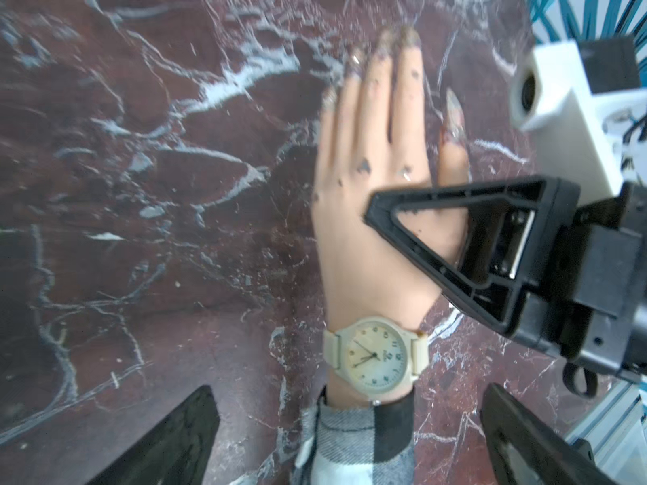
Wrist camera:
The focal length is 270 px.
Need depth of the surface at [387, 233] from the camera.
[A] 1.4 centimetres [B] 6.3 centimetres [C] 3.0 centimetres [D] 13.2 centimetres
D
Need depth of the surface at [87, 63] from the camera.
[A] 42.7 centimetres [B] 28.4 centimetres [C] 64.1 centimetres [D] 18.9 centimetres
D
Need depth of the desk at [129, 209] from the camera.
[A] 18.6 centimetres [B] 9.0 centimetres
A
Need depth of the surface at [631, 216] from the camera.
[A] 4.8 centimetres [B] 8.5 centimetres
B
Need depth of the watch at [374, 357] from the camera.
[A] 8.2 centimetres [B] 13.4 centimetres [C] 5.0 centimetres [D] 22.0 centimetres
B
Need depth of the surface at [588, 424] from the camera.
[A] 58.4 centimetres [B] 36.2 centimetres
B
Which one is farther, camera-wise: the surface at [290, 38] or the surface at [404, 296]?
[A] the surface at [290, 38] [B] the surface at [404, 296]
A
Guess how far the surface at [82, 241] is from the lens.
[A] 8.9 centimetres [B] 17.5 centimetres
B
